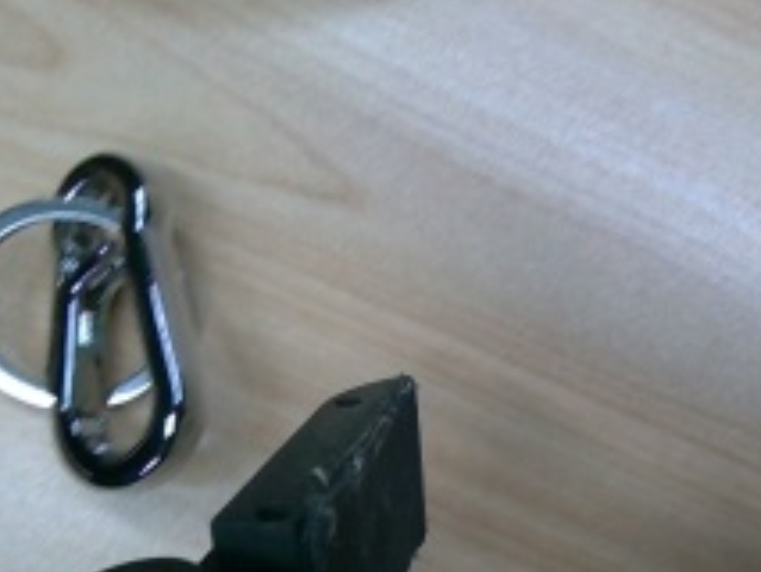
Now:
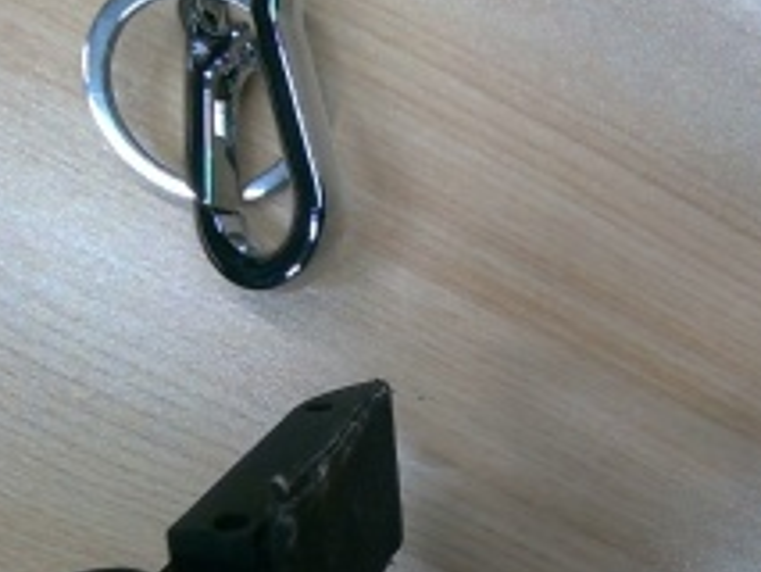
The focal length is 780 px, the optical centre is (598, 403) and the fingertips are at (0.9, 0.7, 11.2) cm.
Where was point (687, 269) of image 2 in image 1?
[557, 444]
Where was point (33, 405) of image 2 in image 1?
out of view
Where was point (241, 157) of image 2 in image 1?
[108, 364]
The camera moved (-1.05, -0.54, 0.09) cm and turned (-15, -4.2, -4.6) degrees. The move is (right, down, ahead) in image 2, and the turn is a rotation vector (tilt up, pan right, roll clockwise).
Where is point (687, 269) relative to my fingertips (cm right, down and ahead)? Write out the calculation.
In image 1: (557, 444)
Lens distortion: small
With the camera's turn undone = (557, 444) rotated by (15, 4.2, 4.6) degrees = (619, 236)
Disparity in x = 619 - 687 = -68 px
Pixels from centre = 619 - 598 = 21 px
Depth = (focal length * move right - pixels from centre * move ahead) / disparity = (780 * (-1.05) - 21 * 0.09) / (-68) = (-819 - 1.89) / (-68) = -820.89 / (-68) = 12.1 cm
Right of the camera = (x - centre x) * depth / focal length = (687 - 598) * 12.1 / 780 = 1.4 cm
Down from the camera = (y - centre y) * depth / focal length = (269 - 403) * 12.1 / 780 = -2.1 cm
From the fingertips = (right, down, depth) - fingertips = (1.4, -2.1, 12.1) - (0.9, 0.7, 11.2) = (0.5, -2.8, 0.9) cm
Would the fingertips close on that exact spot? no
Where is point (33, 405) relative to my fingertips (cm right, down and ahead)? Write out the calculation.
In image 1: out of view, so can't triangulate
Depth ≈ 11.8 cm
Right of the camera = (x - centre x) * depth / focal length = (33 - 598) * 11.8 / 780 = -8.5 cm
Down from the camera = (y - centre y) * depth / focal length = (405 - 403) * 11.8 / 780 = 0.0 cm
From the fingertips = (right, down, depth) - fingertips = (-8.5, 0.0, 11.8) - (0.9, 0.7, 11.2) = (-9.4, -0.7, 0.6) cm
Would the fingertips close on that exact spot? no
